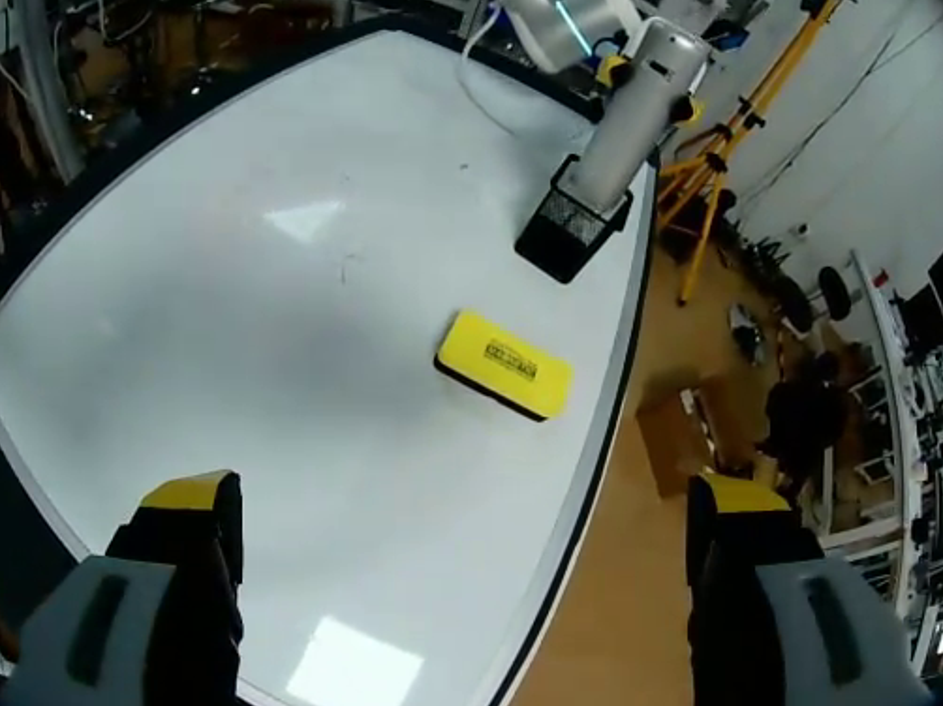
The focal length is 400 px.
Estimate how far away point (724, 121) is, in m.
1.782
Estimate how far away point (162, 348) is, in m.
0.253
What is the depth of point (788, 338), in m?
1.954
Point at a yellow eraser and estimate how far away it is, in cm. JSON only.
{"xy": [485, 357], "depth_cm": 31.3}
